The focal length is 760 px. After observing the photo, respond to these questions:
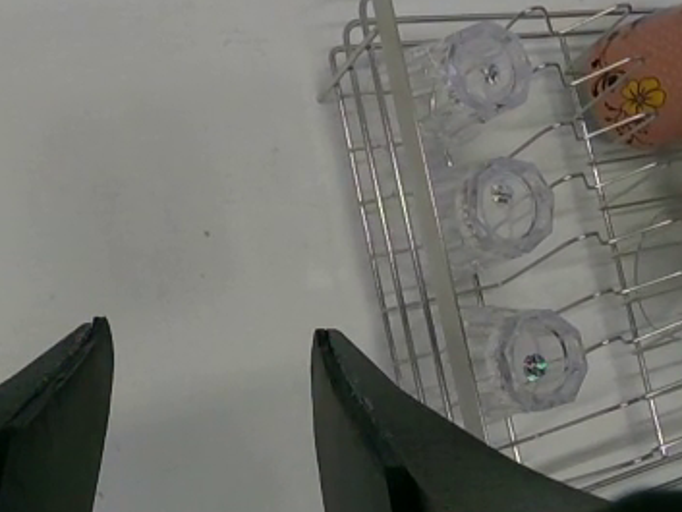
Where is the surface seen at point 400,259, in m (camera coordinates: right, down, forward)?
(0.034, 0.002, 0.455)

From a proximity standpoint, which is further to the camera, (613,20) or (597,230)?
(613,20)

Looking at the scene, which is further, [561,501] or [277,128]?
[277,128]

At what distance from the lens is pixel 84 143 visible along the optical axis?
376 millimetres

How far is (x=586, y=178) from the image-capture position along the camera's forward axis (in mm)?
531

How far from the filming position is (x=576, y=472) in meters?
0.495

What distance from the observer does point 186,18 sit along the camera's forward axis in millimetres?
412

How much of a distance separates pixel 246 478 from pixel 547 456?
0.652 feet

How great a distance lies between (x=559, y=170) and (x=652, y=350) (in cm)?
13.7

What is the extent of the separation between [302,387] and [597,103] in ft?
0.857

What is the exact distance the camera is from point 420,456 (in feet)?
0.283

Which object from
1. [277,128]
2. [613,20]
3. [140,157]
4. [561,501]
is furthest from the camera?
[613,20]

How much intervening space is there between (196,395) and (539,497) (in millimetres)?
331

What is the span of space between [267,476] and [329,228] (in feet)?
0.462

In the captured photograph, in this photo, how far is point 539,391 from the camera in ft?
1.247

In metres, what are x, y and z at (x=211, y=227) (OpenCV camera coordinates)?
(-0.070, -0.016, 0.403)

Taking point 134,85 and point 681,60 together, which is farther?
point 681,60

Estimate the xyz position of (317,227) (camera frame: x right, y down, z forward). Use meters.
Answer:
(-0.014, -0.017, 0.433)

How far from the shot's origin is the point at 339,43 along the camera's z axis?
45.6 centimetres

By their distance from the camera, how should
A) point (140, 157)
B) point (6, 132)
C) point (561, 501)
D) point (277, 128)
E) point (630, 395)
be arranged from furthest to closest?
point (630, 395) > point (277, 128) > point (140, 157) > point (6, 132) > point (561, 501)

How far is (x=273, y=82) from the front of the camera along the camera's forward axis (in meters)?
0.432

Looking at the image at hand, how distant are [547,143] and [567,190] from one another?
1.31 inches

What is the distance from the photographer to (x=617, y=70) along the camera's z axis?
18.91 inches
